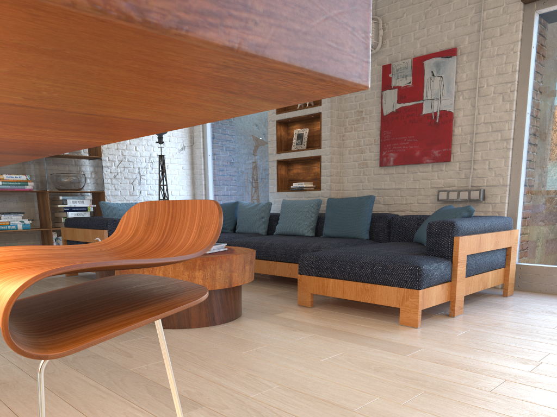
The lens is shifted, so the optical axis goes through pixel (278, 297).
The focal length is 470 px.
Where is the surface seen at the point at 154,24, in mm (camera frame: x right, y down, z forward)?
(-64, -140, 243)

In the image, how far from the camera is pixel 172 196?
22.6ft

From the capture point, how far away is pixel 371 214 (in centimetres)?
450

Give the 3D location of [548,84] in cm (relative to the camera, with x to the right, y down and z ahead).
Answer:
(214, -168, 375)

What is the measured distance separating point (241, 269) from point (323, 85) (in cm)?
268

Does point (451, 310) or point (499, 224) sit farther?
point (499, 224)

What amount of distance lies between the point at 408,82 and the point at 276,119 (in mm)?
1633

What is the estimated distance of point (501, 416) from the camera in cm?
169

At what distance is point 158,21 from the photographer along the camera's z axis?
24 cm

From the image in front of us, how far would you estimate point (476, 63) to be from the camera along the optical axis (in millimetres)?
4018

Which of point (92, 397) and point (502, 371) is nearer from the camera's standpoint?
point (92, 397)

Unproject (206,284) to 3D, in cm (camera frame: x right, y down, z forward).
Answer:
(-44, -8, 286)

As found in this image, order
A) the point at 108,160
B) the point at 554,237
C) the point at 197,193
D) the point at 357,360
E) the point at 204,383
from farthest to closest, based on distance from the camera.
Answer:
1. the point at 197,193
2. the point at 108,160
3. the point at 554,237
4. the point at 357,360
5. the point at 204,383

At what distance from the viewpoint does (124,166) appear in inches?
248

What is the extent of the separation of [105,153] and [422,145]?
3.97 metres

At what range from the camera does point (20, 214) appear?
5254mm

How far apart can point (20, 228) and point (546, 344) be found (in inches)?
201

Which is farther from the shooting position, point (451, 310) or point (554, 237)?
point (554, 237)

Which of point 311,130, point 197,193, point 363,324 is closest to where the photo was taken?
point 363,324

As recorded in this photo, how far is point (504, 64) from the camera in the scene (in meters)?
3.86

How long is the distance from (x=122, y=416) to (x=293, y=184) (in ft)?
13.7

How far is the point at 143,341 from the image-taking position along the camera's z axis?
2676 millimetres

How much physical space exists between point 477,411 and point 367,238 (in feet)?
9.10
